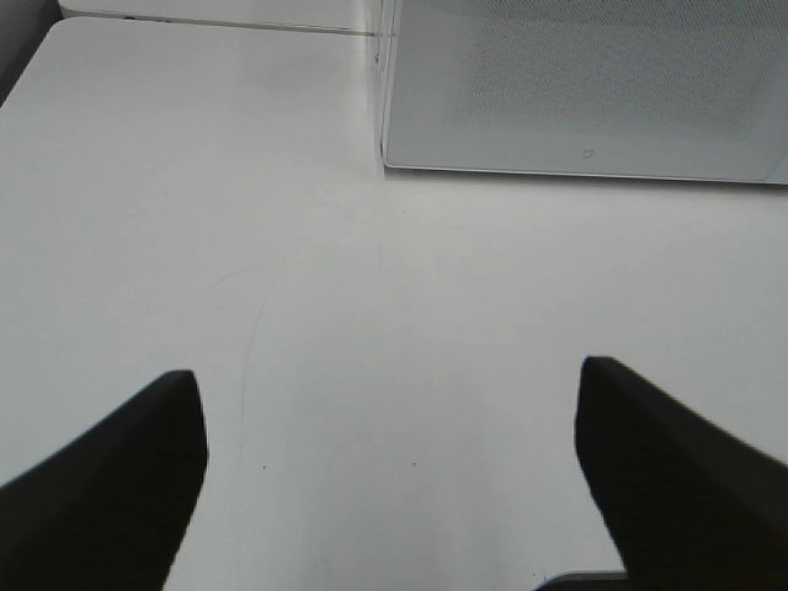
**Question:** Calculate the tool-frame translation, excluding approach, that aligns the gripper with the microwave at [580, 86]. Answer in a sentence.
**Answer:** To aim the arm at the microwave at [580, 86], jog it 149 mm to the right and 37 mm up.

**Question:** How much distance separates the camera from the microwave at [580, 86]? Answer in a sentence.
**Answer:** Relative to the camera, the microwave at [580, 86] sits at a depth of 465 mm.

